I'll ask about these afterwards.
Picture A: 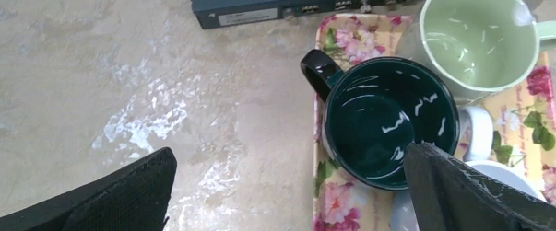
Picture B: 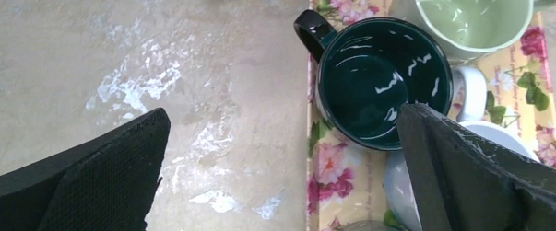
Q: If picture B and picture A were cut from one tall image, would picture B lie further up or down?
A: Down
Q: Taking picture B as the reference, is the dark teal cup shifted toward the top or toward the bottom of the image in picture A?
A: Toward the bottom
